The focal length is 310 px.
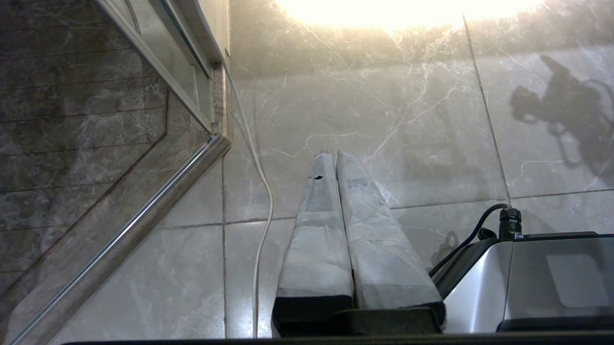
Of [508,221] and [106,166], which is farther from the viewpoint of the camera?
[106,166]

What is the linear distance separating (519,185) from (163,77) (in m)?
0.682

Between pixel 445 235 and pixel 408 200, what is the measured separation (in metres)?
0.096

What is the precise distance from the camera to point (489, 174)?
25.26 inches

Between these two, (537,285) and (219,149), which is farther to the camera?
(219,149)

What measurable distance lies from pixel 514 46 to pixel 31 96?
108.6cm

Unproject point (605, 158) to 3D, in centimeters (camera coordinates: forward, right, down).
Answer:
(64.4, 62.8, -4.7)

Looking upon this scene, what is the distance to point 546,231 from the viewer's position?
1.759ft

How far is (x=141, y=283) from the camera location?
1.932 ft

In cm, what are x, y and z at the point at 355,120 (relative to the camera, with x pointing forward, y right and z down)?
(67.8, 11.2, -13.0)

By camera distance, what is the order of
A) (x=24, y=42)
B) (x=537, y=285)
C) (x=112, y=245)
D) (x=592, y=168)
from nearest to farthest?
(x=537, y=285)
(x=112, y=245)
(x=592, y=168)
(x=24, y=42)

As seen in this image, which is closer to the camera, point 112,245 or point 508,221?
point 508,221

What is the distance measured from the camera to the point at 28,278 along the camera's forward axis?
589 millimetres

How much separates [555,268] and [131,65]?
2.750 ft

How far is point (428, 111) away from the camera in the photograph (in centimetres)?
68.0

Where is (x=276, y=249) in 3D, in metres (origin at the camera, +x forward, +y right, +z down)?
(0.609, -0.055, 0.136)

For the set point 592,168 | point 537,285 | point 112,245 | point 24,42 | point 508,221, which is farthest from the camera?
point 24,42

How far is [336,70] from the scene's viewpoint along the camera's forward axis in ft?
2.329

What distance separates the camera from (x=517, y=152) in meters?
0.652

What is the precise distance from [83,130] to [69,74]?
0.482 feet

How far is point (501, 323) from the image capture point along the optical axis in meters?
0.353

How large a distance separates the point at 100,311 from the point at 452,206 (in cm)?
70.3

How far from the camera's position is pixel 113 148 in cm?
63.9
